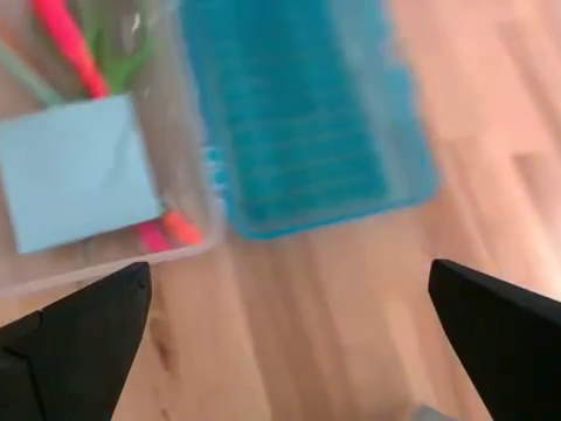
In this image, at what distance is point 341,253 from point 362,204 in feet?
0.123

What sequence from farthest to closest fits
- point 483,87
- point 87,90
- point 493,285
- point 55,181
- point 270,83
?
point 483,87 → point 270,83 → point 87,90 → point 55,181 → point 493,285

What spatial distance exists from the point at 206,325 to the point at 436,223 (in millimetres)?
174

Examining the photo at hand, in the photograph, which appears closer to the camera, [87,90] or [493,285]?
[493,285]

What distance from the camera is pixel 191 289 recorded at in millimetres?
231

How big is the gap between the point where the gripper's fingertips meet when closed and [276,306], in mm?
136

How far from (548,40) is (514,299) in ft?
1.185

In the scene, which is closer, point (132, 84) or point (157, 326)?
point (157, 326)

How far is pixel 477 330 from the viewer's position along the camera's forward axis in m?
0.089

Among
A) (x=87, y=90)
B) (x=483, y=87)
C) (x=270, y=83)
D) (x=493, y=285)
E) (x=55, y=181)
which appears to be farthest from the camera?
(x=483, y=87)

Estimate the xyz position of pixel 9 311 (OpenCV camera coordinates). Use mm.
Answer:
(-156, 58, 207)

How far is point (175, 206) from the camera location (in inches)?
9.40

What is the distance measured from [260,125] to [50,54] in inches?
5.97

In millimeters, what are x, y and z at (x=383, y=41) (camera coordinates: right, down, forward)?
(81, -134, 305)

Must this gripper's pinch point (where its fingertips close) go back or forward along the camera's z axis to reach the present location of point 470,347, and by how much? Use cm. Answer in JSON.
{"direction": "back", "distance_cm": 1.8}

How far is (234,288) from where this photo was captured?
23.6 cm

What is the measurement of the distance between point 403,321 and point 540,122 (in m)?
0.204

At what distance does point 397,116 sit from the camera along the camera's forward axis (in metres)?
0.290

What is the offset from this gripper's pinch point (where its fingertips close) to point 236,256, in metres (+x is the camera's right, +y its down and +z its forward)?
(-0.032, 0.011, 0.132)

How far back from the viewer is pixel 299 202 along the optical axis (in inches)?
10.10

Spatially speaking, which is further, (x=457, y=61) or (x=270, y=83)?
(x=457, y=61)

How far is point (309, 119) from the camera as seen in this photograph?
0.275 m

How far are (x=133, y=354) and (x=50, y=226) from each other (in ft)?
0.474

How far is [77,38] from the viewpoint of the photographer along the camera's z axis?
246mm

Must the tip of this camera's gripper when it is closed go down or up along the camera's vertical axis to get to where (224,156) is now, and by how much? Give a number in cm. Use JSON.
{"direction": "up", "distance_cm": 5.6}

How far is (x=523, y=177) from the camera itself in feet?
0.986

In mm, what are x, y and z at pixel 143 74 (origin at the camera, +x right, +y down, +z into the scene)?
(-95, -94, 256)
